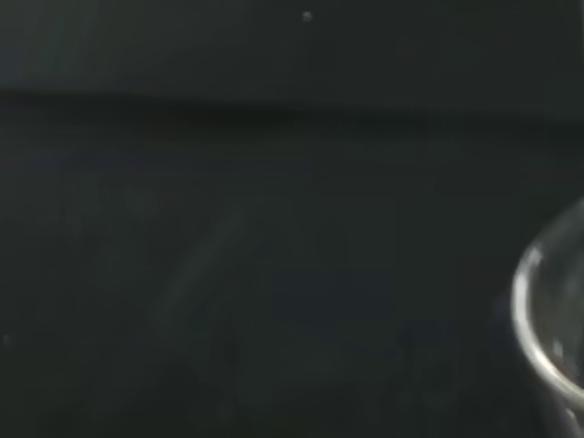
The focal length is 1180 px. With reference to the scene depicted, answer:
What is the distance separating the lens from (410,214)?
0.42 meters

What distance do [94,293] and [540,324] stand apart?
22.5 cm

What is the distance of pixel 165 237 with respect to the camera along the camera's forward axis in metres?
0.45

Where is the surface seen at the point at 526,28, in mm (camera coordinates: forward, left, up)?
(480, -97, 79)

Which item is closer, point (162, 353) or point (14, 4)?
point (162, 353)

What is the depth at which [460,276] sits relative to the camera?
393 mm

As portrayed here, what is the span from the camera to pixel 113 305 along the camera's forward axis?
43.3cm

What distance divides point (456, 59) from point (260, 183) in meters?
0.10

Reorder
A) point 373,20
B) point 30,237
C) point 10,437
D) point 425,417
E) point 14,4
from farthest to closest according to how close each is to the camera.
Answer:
point 14,4 → point 373,20 → point 30,237 → point 10,437 → point 425,417

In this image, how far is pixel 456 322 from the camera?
37.9cm

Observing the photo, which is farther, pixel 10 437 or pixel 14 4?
pixel 14 4

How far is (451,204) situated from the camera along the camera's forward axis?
0.42m

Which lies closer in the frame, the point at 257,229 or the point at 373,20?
the point at 257,229

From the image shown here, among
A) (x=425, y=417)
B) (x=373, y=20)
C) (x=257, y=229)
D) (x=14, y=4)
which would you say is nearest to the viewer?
(x=425, y=417)

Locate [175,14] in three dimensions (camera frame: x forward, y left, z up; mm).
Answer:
(567, 55, 98)

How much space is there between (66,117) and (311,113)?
116 mm

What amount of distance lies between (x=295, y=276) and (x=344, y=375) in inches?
2.00

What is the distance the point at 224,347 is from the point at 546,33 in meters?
0.19

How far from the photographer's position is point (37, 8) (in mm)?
607

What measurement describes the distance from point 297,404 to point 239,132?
14.6 cm

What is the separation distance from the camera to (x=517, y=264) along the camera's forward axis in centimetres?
38.9

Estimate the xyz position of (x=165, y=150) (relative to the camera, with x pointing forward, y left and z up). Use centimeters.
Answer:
(49.1, 5.1, 2.8)

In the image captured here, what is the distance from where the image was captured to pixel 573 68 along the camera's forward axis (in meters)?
0.45
